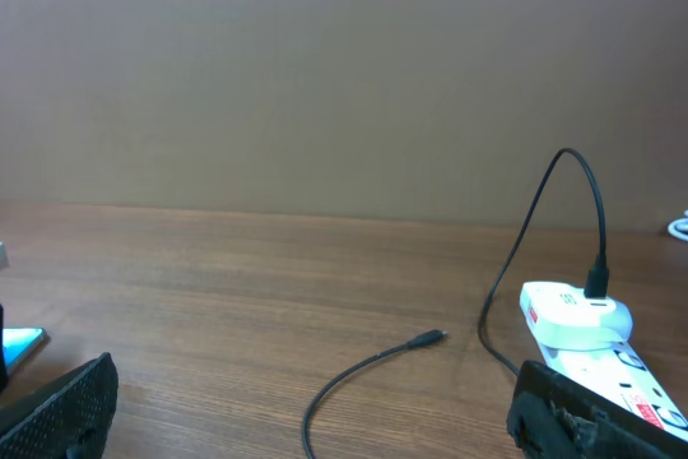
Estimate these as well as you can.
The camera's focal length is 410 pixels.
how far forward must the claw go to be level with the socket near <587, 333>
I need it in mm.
~180 mm
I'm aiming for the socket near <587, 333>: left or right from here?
Right
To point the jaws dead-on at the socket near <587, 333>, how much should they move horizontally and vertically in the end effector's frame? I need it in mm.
Right by 206 mm, down by 131 mm
